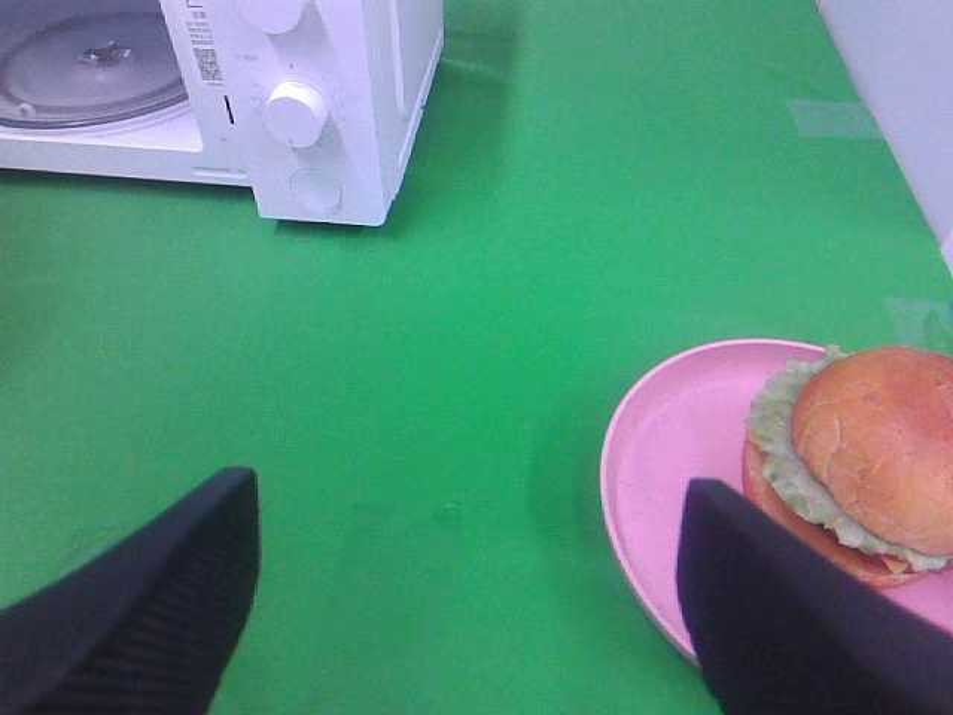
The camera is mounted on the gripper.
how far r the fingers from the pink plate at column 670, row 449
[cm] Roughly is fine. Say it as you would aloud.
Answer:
thirty-two centimetres
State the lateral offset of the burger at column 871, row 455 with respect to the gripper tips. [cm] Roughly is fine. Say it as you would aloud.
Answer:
right eighteen centimetres
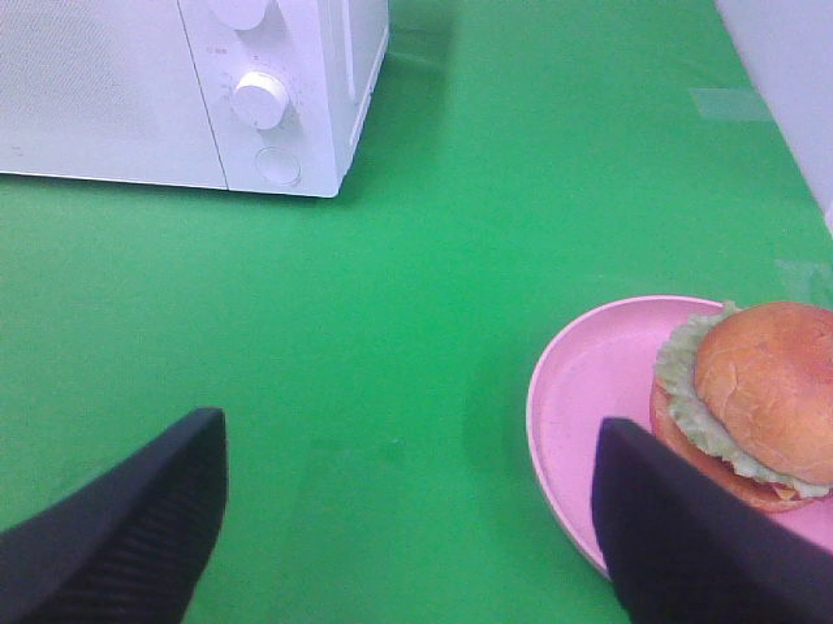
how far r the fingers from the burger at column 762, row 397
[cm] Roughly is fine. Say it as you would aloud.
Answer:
twenty-seven centimetres
